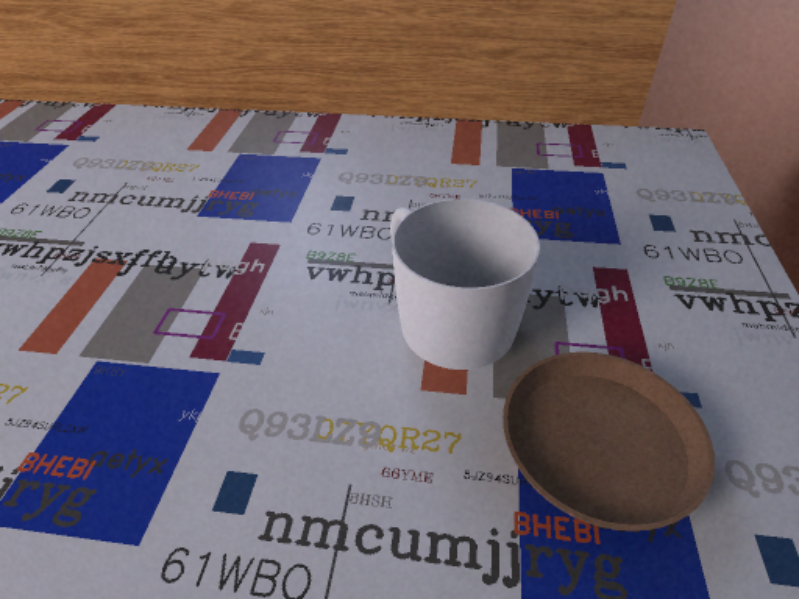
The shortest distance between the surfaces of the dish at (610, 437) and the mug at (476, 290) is 2cm.
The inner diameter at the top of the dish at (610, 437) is 11cm.
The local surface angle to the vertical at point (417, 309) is 3°.
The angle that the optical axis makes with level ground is 44°.
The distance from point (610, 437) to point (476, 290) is 11cm.
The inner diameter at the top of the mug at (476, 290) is 9cm.
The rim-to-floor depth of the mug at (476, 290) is 7cm.
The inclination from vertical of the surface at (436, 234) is 2°.
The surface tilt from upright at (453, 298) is 1°.
